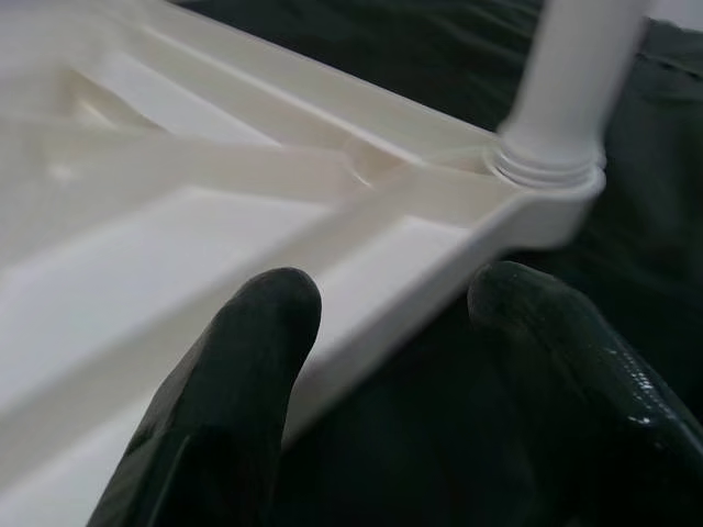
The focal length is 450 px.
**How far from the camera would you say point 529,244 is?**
204 mm.

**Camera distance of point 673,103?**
315 mm.

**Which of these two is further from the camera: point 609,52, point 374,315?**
Point 609,52.

